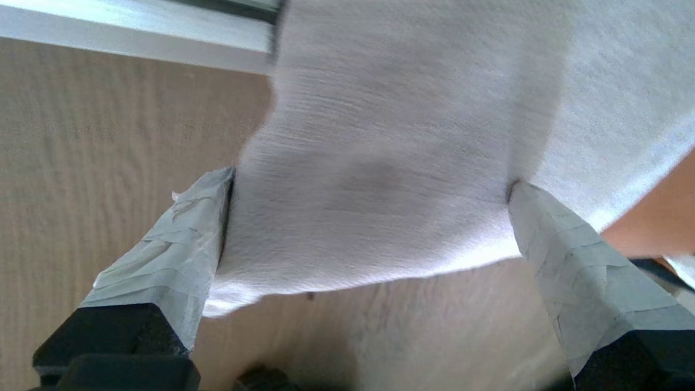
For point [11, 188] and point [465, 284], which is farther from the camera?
Point [465, 284] is the more distant one.

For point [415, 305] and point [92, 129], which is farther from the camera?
Point [415, 305] is the more distant one.

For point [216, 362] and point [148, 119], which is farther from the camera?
Point [216, 362] is the more distant one.

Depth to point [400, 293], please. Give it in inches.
Close to 22.2 inches.

